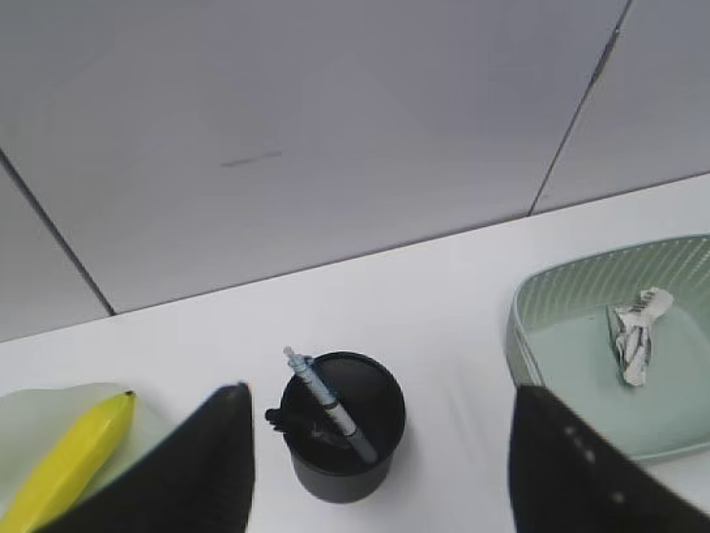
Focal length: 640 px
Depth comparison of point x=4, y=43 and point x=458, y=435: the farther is point x=458, y=435.
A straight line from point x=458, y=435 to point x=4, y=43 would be 16 inches long.
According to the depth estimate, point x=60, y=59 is 13 inches from the camera.
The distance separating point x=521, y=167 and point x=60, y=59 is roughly 14 inches.
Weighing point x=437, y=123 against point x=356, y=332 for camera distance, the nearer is point x=437, y=123.
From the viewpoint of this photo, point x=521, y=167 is 21 inches away.
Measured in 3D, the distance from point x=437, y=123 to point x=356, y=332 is 8 inches.
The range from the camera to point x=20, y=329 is 21 inches.
